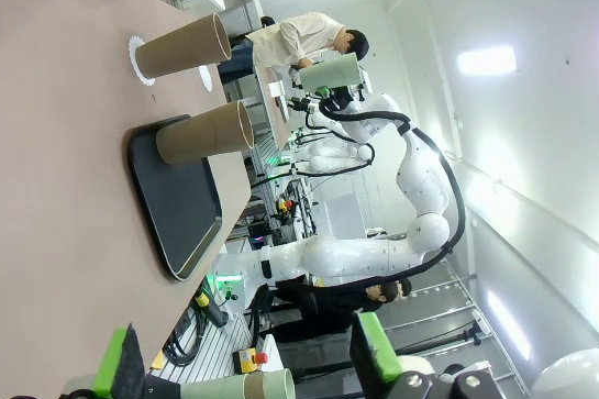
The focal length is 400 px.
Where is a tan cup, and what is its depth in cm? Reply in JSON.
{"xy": [199, 44], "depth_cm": 63.3}
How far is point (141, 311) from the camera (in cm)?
51.0
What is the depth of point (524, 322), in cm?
305.9
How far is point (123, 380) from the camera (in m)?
0.11
